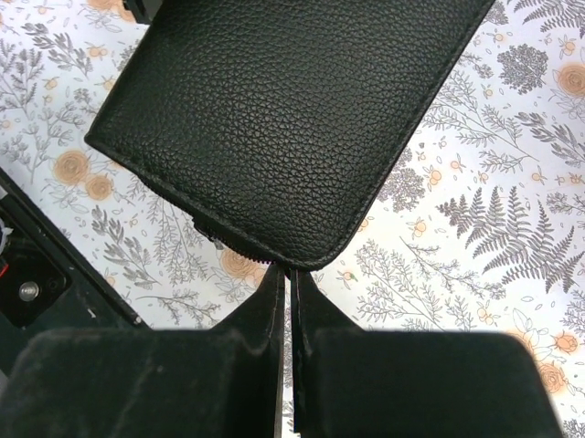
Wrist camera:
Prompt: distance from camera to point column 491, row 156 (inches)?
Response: 15.3 inches

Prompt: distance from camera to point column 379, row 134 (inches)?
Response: 4.8 inches

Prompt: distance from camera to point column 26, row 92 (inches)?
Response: 16.2 inches

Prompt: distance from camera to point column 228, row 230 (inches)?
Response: 4.6 inches

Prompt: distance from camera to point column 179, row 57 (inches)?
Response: 4.8 inches

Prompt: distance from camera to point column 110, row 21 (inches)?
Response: 16.8 inches

